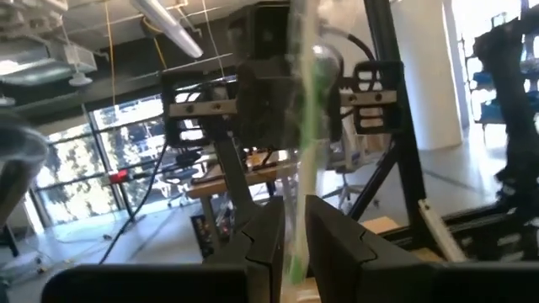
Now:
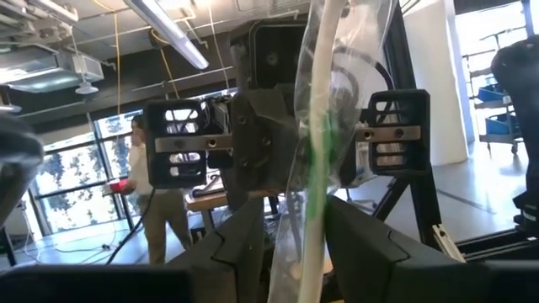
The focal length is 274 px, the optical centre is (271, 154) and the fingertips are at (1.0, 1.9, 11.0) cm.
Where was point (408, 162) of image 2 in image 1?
[386, 123]
